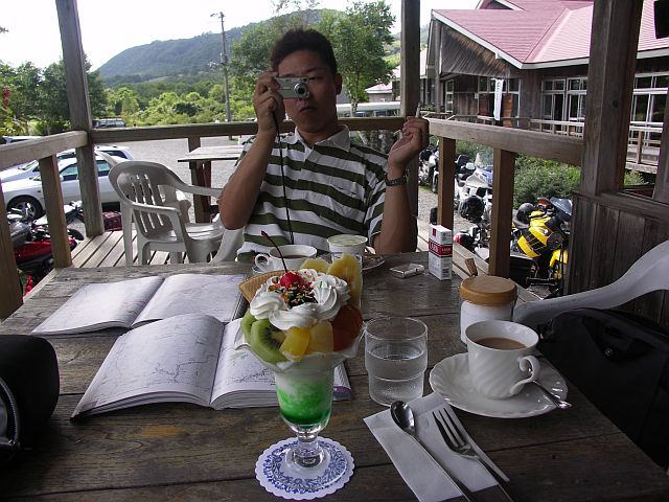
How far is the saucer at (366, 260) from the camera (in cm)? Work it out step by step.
Edges: (323, 259), (383, 258)
Real span ≈ 12.4 cm
Apparent span = sqrt((383 - 323)^2 + (259 - 258)^2) = 60 px
Focal length ≈ 540 px
Depth = focal length * real span / apparent span = 540 * 12.4 / 60 = 111.6 cm
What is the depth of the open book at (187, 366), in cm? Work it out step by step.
Edges: (74, 409), (278, 398)
Real span ≈ 26.4 cm
Apparent span = sqrt((278 - 74)^2 + (409 - 398)^2) = 204 px
Depth = focal length * real span / apparent span = 540 * 26.4 / 204 = 69.9 cm
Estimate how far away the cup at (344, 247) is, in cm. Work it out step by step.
Edges: (327, 244), (367, 242)
Real span ≈ 8.1 cm
Apparent span = sqrt((367 - 327)^2 + (244 - 242)^2) = 40 px
Depth = focal length * real span / apparent span = 540 * 8.1 / 40 = 109.3 cm
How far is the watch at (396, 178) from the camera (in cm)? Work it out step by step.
Edges: (384, 179), (408, 175)
Real span ≈ 5.8 cm
Apparent span = sqrt((408 - 384)^2 + (179 - 175)^2) = 24 px
Depth = focal length * real span / apparent span = 540 * 5.8 / 24 = 130.5 cm
